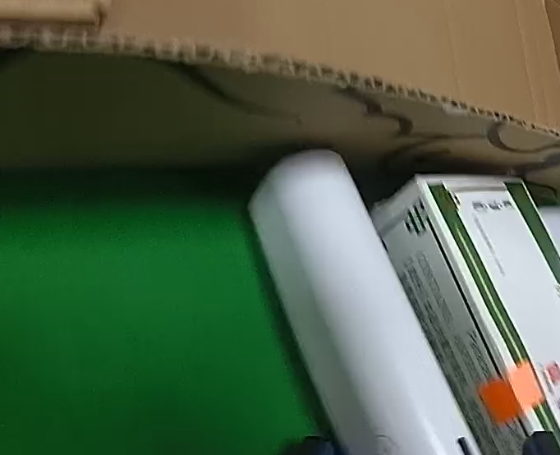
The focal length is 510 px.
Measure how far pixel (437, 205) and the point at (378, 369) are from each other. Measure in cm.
~5.8 centimeters
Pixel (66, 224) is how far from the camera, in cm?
~12.2 centimeters
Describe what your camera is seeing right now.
A smooth white rounded object lies on a green surface beside a white and green box with an orange sticker, with brown cardboard behind them.
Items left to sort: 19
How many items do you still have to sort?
19 items
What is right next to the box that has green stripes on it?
A long, smooth white object is next to it.
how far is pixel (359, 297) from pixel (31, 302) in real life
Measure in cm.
~7.9 centimeters
